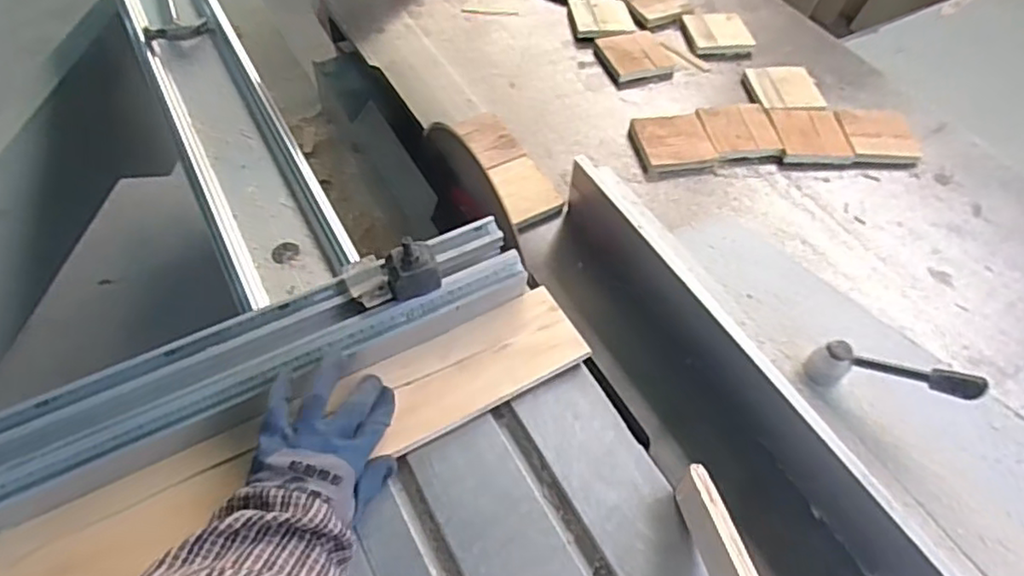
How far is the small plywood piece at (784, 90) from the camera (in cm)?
86.7
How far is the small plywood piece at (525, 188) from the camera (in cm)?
76.6
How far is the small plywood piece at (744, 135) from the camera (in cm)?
83.2
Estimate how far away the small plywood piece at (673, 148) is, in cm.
82.1
